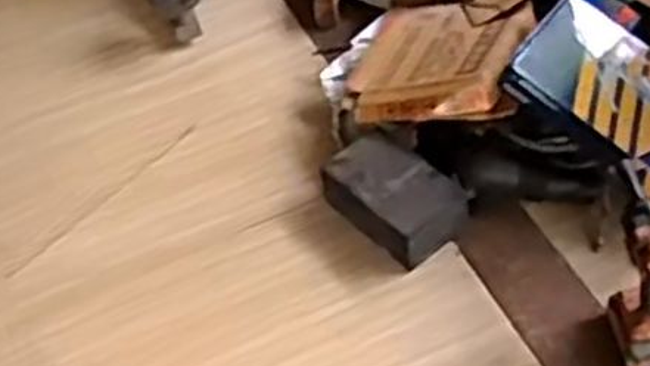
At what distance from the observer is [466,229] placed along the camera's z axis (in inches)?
72.49

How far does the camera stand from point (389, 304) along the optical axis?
1739 mm

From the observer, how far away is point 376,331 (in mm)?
1696

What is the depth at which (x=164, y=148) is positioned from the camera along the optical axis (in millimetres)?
1990

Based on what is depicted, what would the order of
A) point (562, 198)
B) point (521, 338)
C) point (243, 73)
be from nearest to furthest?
1. point (521, 338)
2. point (562, 198)
3. point (243, 73)

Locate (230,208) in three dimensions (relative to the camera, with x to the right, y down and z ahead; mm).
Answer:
(-176, 48, 1906)

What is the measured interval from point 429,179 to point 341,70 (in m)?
0.346

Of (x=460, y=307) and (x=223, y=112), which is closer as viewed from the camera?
(x=460, y=307)

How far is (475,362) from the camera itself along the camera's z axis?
1722 mm

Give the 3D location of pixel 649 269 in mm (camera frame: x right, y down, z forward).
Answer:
(469, 125, 1491)

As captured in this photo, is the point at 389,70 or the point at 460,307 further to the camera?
the point at 389,70

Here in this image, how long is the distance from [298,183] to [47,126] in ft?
1.763

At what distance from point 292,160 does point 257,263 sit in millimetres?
260

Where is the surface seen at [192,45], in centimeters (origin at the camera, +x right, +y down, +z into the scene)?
(-28.6, -29.7, 221.1)

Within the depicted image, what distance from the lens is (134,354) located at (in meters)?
1.715

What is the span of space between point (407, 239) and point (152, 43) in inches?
31.31

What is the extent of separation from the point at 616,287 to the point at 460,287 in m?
0.260

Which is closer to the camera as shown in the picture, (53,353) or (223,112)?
(53,353)

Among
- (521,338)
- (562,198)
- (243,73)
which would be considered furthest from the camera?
(243,73)

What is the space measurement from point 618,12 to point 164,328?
1.002 metres

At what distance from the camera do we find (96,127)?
79.79 inches

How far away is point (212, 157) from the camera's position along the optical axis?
6.509 ft

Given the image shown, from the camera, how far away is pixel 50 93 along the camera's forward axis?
2.137 meters
